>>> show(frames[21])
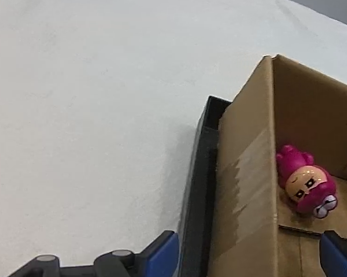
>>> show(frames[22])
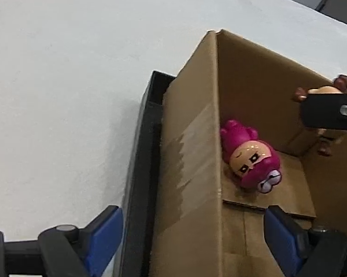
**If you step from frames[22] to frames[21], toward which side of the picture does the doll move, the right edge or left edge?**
right edge

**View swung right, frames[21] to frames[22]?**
yes

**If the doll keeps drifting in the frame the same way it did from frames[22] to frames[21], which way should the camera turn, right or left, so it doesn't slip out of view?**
right

